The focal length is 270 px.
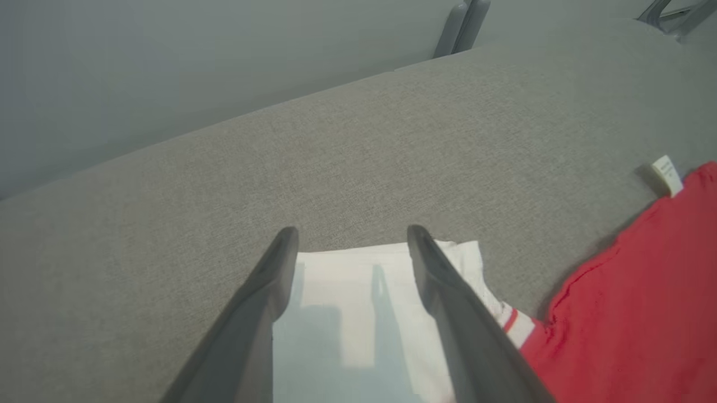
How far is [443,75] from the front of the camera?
277 millimetres

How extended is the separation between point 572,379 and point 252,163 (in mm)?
239

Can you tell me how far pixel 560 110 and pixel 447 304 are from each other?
0.312 meters

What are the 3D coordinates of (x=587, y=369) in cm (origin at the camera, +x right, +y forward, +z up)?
(13.5, 15.6, -9.1)

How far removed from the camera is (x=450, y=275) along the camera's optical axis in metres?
0.080

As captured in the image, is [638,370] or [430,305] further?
[638,370]

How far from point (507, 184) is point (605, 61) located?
328 mm

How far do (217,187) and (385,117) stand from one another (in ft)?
0.468

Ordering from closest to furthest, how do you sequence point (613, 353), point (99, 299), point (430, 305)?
point (430, 305)
point (99, 299)
point (613, 353)

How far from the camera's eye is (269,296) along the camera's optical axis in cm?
7.5

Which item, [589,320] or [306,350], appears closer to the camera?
[306,350]

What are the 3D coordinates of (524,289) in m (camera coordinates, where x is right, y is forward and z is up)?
(0.110, 0.182, -0.049)

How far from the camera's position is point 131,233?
15.8cm

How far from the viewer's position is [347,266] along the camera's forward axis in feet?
0.551

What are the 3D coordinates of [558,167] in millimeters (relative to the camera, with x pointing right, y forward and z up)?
(176, 240, 43)

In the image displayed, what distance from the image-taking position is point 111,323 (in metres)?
0.136

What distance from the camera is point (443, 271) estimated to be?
0.268 ft

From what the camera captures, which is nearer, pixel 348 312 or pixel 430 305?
pixel 430 305

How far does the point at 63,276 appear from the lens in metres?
0.142

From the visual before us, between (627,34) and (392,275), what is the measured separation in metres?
0.597

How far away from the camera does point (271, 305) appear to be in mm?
76

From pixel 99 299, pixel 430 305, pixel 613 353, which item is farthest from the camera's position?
pixel 613 353

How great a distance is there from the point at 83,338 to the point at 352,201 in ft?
0.532
